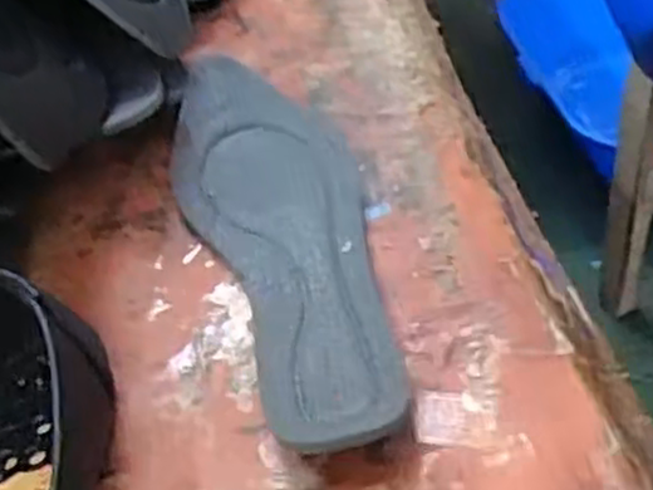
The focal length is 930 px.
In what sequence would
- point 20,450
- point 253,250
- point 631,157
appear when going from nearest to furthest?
point 20,450
point 253,250
point 631,157

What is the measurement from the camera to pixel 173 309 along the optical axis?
0.415m

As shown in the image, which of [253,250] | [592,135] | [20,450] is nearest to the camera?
[20,450]

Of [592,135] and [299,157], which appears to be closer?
[299,157]

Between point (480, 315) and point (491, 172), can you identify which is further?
point (491, 172)

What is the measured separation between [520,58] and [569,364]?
3.926ft

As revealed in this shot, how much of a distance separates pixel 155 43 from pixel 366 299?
0.626 feet

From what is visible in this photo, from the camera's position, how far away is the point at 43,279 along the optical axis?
428 mm

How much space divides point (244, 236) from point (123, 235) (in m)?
0.061

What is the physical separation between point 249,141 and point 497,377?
18.6cm

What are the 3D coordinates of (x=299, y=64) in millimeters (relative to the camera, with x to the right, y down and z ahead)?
(-15, -103, 533)

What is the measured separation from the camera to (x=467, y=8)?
1495mm

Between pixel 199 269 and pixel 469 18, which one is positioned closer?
pixel 199 269

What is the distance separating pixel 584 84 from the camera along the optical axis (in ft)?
4.981

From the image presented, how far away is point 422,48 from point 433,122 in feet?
0.235

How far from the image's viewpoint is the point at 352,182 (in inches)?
17.75

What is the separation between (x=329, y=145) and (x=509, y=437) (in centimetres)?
18.9

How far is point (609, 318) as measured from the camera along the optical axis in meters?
1.195

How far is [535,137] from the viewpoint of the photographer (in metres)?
1.472

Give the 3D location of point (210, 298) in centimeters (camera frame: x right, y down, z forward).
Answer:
(-5.2, 2.4, 41.7)

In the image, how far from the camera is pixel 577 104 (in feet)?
4.850

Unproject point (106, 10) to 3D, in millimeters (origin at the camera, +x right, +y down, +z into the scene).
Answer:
(-114, -121, 486)

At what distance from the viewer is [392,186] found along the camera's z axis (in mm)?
450
